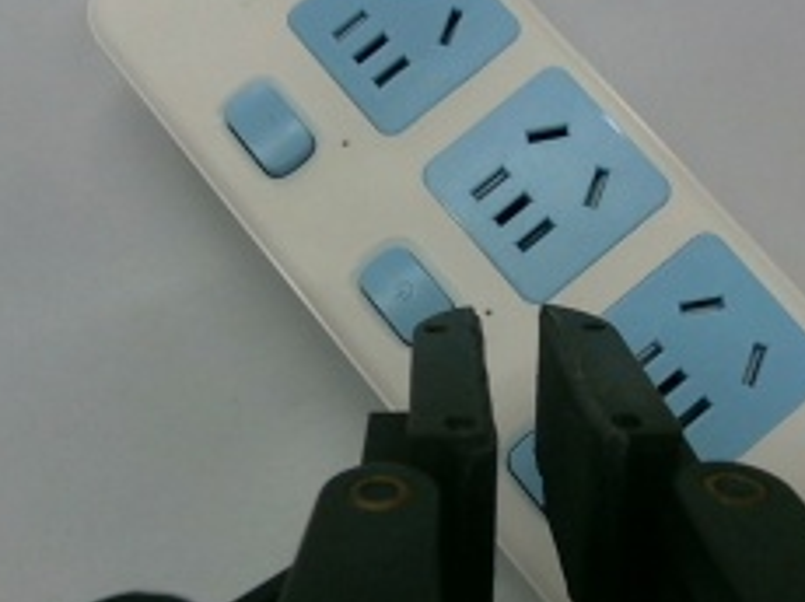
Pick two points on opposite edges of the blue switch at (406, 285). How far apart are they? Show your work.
Physical size ~ 1.1 cm
Edges: (379, 310), (426, 268)
Size in the image = sqrt((426 - 379)**2 + (310 - 268)**2) = 63 px
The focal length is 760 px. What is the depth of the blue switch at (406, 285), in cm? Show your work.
Depth = focal length * physical size / size in the image = 760 * 1.1 / 63 = 13.3 cm
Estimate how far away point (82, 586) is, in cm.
16.4
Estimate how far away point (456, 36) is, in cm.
14.6
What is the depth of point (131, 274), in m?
0.17
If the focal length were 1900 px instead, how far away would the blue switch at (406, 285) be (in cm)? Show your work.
Depth = focal length * physical size / size in the image = 1900 * 1.1 / 63 = 33.2 cm
